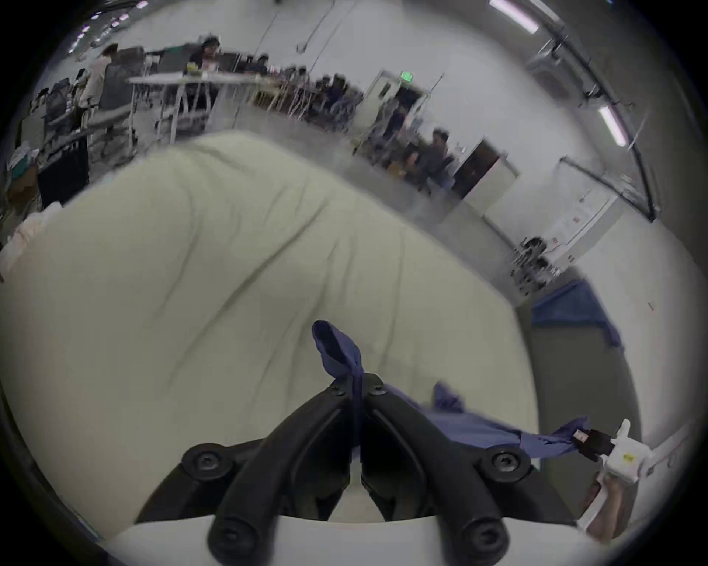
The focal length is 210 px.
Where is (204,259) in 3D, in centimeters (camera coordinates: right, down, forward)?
(-31.4, -5.1, 36.7)

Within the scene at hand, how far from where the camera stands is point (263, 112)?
2.882m

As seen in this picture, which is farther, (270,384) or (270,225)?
(270,225)

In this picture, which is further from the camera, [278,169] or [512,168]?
[512,168]

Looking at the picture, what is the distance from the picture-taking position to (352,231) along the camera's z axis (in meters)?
0.681

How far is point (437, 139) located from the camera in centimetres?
302.5

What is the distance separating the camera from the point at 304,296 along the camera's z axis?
0.440 m

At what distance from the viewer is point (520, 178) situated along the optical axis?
4716 millimetres

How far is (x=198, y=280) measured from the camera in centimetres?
33.8

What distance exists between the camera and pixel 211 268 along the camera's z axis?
36.5 centimetres

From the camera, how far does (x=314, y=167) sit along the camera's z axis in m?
0.878

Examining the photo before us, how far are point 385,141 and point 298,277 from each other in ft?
11.430

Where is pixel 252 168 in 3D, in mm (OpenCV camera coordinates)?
(-375, -425, 640)

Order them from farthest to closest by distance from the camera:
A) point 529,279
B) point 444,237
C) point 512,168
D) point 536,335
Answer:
point 512,168
point 529,279
point 444,237
point 536,335

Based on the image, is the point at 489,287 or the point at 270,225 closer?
the point at 270,225

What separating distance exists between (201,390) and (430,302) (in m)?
0.642

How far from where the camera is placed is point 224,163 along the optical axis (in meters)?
0.584

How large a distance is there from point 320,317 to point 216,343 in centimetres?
21.1

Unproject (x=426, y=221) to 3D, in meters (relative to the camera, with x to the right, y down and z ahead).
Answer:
(1.006, -0.866, 2.729)

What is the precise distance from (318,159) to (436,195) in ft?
9.862

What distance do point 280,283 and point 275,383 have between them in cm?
20.6

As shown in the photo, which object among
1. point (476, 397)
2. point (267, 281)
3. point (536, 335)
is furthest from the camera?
point (536, 335)

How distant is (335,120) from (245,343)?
4.622 meters
